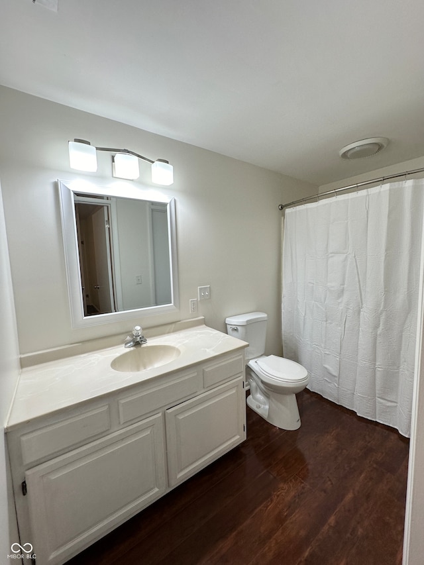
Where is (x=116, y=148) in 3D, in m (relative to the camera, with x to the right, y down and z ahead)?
(-0.61, -0.86, 1.47)

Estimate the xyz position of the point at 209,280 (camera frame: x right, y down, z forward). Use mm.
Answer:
(-20, -17, 1973)

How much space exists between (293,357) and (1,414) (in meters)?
2.33

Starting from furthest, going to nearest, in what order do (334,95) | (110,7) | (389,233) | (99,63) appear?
(389,233) → (334,95) → (99,63) → (110,7)

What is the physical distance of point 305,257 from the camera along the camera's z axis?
2240 mm

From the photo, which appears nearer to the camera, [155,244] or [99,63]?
[99,63]

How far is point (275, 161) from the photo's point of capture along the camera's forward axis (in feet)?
7.01

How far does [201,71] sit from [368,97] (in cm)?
95

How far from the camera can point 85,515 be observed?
40.3 inches

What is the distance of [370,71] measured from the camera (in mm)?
1114

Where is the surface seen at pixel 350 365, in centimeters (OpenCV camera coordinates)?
(119, 71, 196)

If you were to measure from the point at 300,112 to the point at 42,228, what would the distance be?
1674 millimetres

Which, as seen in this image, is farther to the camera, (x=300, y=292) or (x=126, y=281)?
(x=300, y=292)

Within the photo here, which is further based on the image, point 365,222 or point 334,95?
point 365,222

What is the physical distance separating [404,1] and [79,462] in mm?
2172

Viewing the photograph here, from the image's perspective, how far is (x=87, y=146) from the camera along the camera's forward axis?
1.28 m

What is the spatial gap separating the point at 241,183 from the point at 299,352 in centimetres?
177

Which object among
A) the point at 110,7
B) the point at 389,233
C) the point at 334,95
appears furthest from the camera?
the point at 389,233

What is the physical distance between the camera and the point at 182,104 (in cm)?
133

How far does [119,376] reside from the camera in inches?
45.2

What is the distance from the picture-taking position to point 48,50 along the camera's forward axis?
97 cm

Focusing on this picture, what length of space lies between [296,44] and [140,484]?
85.3 inches

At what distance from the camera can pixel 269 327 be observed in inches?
98.3
